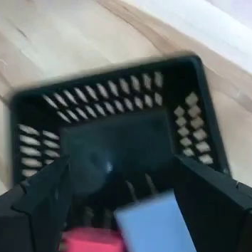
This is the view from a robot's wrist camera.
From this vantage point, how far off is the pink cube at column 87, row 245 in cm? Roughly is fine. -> 13 cm
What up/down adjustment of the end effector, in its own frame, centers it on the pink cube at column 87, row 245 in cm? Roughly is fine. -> down: 5 cm
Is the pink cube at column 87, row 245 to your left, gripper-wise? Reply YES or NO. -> YES
